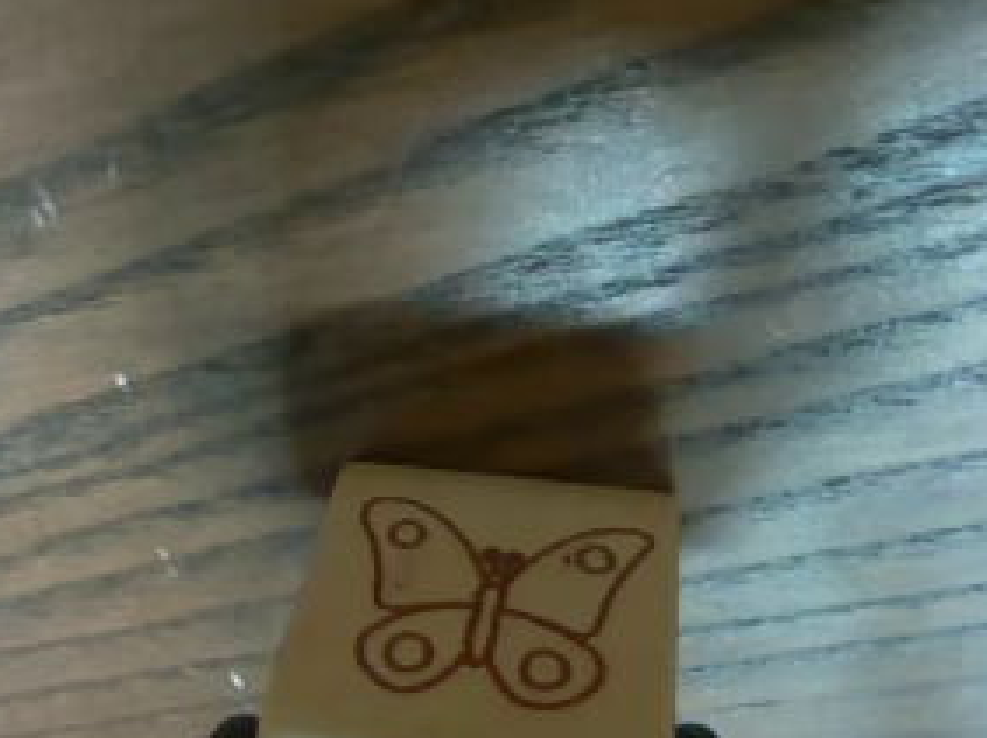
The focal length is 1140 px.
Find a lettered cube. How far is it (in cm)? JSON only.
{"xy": [470, 708], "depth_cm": 8.5}
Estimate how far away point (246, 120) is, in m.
0.084
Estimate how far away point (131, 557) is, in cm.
12.0
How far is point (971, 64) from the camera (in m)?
0.074
